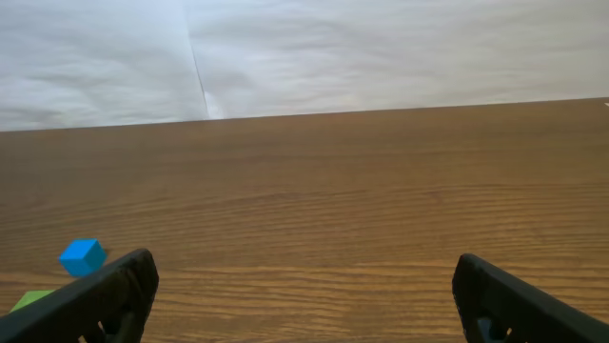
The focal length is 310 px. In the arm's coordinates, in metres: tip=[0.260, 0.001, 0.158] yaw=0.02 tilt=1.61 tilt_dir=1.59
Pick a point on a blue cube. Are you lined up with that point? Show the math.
Blue cube: pixel (83, 256)
Where the gripper would land, going straight down: below the picture
Offset right in the picture ≈ -0.243 m
Offset up in the picture ≈ 0.135 m
Picture right, in the arm's axes = (cos(yaw), sin(yaw)) = (cos(0.02), sin(0.02)) = (1.000, 0.020)
Picture up, in the arm's axes = (-sin(yaw), cos(yaw)) = (-0.020, 1.000)
Move = offset right × picture right + offset up × picture up = -0.243 × (1.000, 0.020) + 0.135 × (-0.020, 1.000) = (-0.246, 0.130) m
New position = tip + move = (0.260, 0.001) + (-0.246, 0.130) = (0.014, 0.131) m
Length of the move = √((-0.246)² + 0.130²) = 0.278 m
Lined up (within 0.02 m)? 0.278 ≥ 0.02, so no
